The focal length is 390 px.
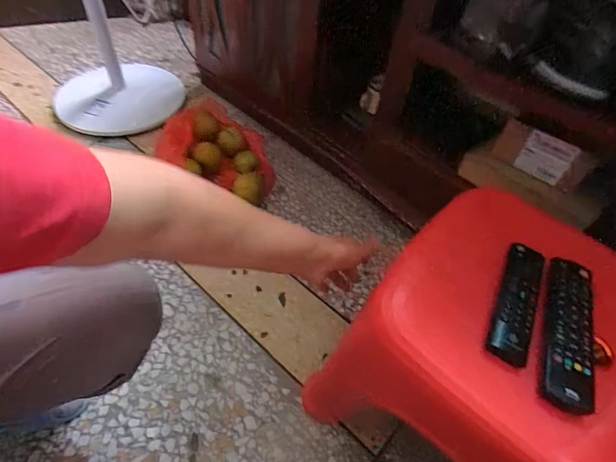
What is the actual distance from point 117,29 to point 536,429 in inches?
62.55

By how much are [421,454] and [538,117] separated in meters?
0.568

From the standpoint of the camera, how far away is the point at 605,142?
0.629 metres

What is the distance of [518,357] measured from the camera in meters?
0.426

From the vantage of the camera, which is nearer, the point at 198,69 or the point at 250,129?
the point at 250,129

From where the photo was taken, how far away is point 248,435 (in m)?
0.620

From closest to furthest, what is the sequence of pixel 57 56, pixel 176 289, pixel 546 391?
pixel 546 391, pixel 176 289, pixel 57 56

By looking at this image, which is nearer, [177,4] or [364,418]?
[364,418]

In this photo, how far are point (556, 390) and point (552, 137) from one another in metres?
0.429

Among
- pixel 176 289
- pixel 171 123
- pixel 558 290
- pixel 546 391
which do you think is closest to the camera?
pixel 546 391

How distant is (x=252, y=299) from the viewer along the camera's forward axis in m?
0.777

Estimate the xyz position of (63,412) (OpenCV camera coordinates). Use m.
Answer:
(-0.393, 0.291, 0.600)

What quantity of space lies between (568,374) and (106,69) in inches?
51.46

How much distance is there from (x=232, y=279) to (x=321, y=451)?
0.354m

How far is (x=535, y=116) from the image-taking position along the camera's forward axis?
25.52 inches

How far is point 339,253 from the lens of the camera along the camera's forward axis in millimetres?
477

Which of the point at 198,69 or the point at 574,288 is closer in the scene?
the point at 574,288

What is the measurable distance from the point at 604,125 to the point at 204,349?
75.0 centimetres

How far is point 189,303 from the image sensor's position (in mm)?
753

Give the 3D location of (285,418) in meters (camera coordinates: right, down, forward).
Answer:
(-0.039, 0.311, 0.640)

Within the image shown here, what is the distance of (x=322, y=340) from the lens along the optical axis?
0.736 metres

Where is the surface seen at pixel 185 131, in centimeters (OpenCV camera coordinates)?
(-33.1, -26.9, 102.3)

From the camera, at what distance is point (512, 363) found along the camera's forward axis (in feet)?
1.387
